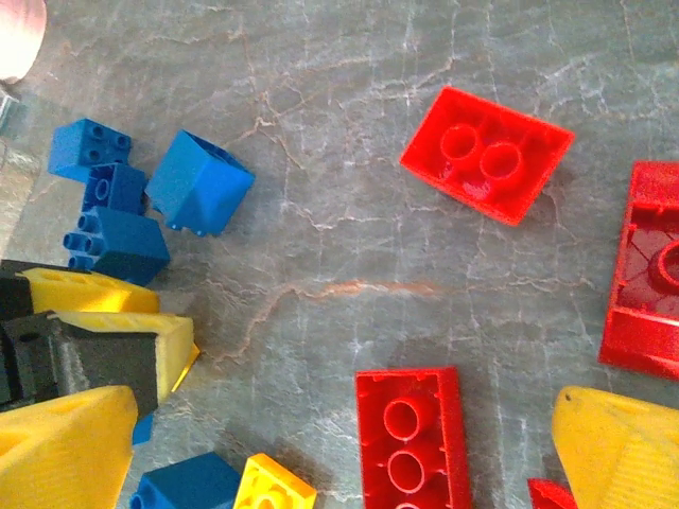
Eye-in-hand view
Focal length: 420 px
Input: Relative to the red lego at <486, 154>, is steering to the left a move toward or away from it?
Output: Away from.
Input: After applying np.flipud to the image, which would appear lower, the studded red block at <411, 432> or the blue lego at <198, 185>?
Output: The blue lego.
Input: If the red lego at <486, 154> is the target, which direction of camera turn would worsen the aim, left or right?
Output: Left.
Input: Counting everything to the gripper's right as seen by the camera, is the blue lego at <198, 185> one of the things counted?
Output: No.
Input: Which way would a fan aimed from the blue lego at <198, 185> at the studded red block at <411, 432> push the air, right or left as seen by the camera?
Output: Right.
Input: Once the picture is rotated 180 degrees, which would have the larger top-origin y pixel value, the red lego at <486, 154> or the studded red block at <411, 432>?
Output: The red lego.
